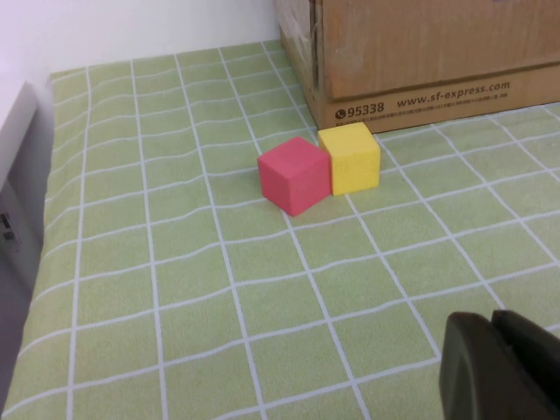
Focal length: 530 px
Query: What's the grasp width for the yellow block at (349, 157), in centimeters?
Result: About 3.8 cm.
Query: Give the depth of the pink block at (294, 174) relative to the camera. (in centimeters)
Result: About 37.3 cm.
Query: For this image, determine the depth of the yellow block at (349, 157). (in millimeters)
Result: About 388 mm.
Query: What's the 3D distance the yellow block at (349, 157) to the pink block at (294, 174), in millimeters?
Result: About 46 mm.
